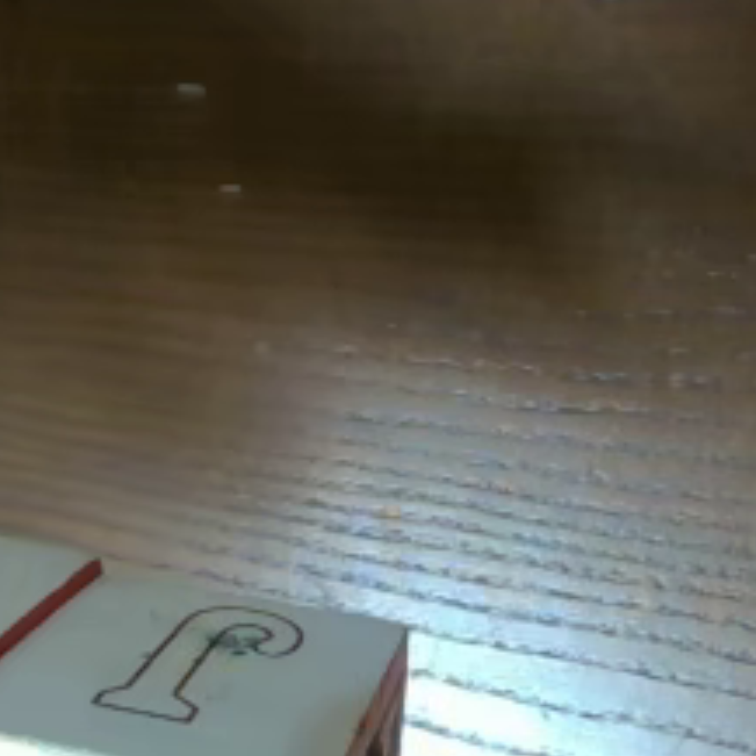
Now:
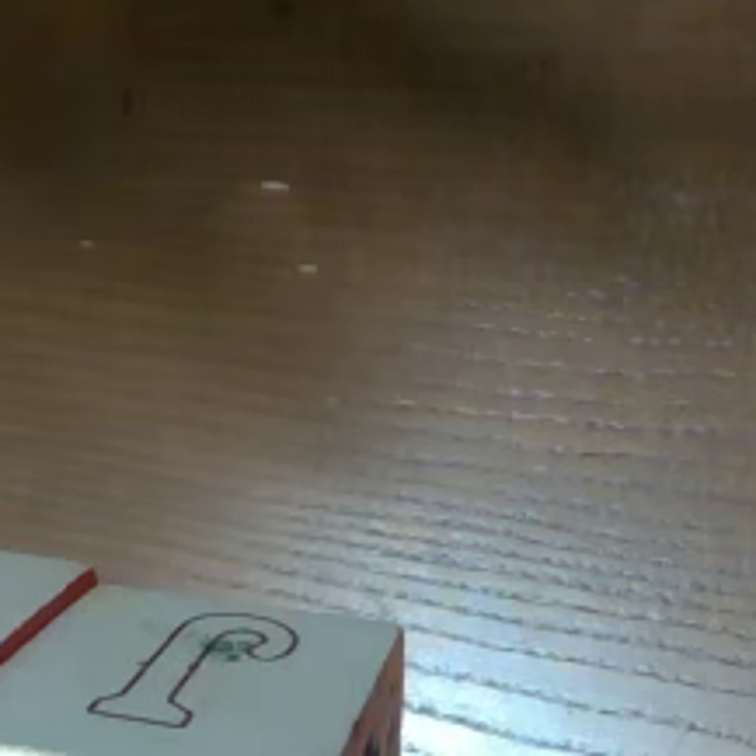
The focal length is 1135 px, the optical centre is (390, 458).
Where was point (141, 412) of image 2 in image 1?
[43, 364]
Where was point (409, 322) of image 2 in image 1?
[352, 253]
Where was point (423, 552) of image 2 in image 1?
[371, 527]
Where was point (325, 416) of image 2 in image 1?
[256, 367]
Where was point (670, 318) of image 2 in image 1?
[666, 245]
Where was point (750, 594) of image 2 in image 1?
out of view
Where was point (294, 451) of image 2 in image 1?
[220, 408]
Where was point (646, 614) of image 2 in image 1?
[636, 602]
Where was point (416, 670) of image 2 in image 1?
hidden
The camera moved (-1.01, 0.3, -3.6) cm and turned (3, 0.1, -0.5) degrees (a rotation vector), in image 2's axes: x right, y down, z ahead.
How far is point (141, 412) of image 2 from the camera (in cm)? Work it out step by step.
In image 1: (43, 364)
Lens distortion: small
Corrected for the turn = (43, 364) rotated by (-3, -0.1, 0.5) degrees = (42, 421)
Disparity in x = 42 − 141 = -99 px
Pixels from centre = 42 − 390 = -348 px
Depth = (focal length × move right − pixels from centre × move ahead) / disparity = (1135 × (-1.01) − (-348) × (-3.6)) / (-99) = (-1146.35 − 1252.8) / (-99) = -2399.15 / (-99) = 24.2 cm
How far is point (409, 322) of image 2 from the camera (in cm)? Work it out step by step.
In image 1: (352, 253)
Lens distortion: small
Corrected for the turn = (352, 253) rotated by (-3, -0.1, 0.5) degrees = (352, 314)
Disparity in x = 352 − 409 = -57 px
Pixels from centre = 352 − 390 = -38 px
Depth = (focal length × move right − pixels from centre × move ahead) / disparity = (1135 × (-1.01) − (-38) × (-3.6)) / (-57) = (-1146.35 − 136.8) / (-57) = -1283.15 / (-57) = 22.5 cm
